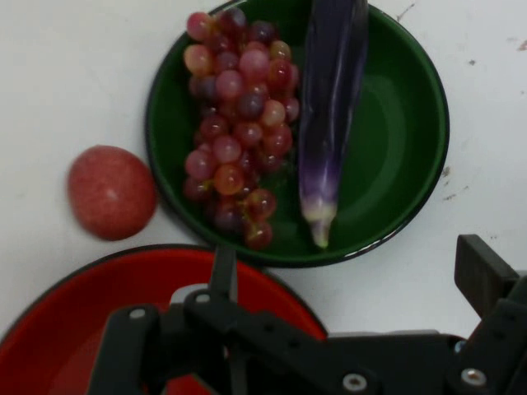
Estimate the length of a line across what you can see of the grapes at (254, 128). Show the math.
True span ≈ 6.6 cm
Edges: (198, 128), (291, 129)
Span in the image = √((291 - 198)² + (129 - 128)²) = 93 px
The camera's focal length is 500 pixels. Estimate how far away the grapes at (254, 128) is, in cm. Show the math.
Depth = focal length × true span / span in the image = 500 × 6.6 / 93 = 35.5 cm
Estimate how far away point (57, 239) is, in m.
0.368
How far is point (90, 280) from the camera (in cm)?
32.6
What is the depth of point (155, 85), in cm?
36.8
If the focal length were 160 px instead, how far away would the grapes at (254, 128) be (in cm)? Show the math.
Depth = focal length × true span / span in the image = 160 × 6.6 / 93 = 11.4 cm
